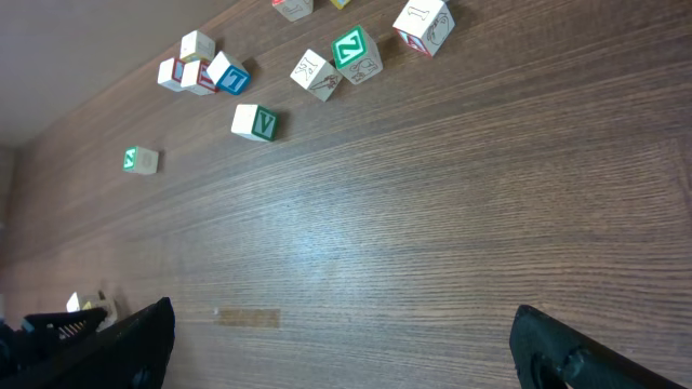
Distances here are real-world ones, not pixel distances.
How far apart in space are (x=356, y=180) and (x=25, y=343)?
1.233 feet

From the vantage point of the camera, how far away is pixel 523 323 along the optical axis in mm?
89

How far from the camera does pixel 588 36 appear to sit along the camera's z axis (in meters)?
0.22

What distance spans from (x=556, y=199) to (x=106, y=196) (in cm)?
58.5

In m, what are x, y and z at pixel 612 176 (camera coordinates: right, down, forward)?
(0.159, -0.010, 0.204)

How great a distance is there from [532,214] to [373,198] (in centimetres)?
11.6

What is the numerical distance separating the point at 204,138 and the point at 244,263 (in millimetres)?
167

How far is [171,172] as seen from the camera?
44.7cm

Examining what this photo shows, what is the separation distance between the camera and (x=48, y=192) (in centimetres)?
66.2

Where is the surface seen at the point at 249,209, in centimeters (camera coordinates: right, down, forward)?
(-9.6, 1.6, 36.0)

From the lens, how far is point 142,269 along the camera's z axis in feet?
1.46

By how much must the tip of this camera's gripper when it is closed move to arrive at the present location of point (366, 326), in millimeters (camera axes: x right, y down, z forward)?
(18, 68, 176)

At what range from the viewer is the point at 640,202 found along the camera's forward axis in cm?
19.5

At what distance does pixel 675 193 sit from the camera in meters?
0.19

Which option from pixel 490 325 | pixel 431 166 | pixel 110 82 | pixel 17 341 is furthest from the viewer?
pixel 110 82

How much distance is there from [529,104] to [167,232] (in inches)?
16.08

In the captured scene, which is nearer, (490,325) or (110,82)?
(490,325)

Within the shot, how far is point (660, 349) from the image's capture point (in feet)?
0.59

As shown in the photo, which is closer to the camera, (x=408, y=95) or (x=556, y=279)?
(x=556, y=279)

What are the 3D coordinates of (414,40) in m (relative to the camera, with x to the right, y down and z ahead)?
(0.056, -0.118, 0.270)

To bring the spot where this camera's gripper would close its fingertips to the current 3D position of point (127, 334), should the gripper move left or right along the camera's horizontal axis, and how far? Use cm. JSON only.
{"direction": "left", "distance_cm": 4.6}

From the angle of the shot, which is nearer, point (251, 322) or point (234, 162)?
point (251, 322)

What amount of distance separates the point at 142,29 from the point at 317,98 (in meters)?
0.31

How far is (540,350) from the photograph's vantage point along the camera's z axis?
8.2 cm

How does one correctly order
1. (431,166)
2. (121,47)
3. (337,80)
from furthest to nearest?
(121,47) > (337,80) > (431,166)

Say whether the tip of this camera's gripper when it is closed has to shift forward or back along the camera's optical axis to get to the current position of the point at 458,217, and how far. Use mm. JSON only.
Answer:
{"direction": "forward", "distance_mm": 153}

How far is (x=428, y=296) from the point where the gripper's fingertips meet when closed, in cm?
17.1
